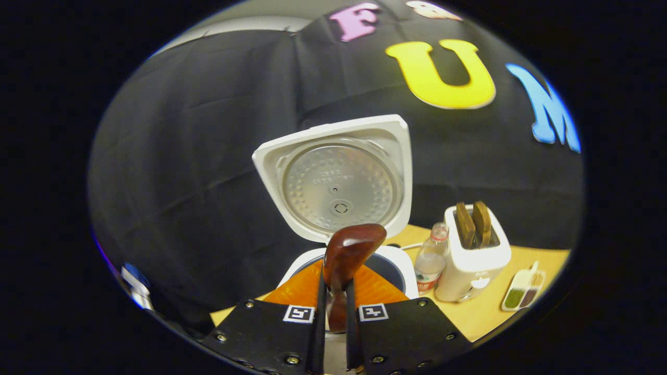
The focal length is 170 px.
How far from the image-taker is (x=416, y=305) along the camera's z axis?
0.199ft

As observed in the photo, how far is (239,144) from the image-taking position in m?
0.717

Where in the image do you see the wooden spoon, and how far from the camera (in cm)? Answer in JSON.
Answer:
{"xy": [346, 260], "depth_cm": 8.3}

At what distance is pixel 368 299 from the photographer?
80mm

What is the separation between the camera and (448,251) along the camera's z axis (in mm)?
218

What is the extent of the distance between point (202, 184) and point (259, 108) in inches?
21.01

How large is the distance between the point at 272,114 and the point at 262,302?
3.008ft

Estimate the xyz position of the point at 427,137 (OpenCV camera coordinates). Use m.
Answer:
(0.270, -0.178, 0.416)

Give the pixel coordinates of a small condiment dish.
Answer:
(523, 294)

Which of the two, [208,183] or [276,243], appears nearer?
[208,183]

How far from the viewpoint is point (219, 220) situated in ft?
2.528

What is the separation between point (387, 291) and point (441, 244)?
7.16 inches

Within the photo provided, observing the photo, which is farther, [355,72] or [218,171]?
[218,171]

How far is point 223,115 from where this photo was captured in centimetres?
61.0

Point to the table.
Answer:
(484,317)

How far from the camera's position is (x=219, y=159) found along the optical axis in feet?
2.217

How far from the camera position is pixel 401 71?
0.357 m

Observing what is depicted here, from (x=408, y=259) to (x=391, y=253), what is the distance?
0.033 meters

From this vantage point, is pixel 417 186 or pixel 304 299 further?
pixel 417 186

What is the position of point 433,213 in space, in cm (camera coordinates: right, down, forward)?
(33.6, 8.9, 49.5)
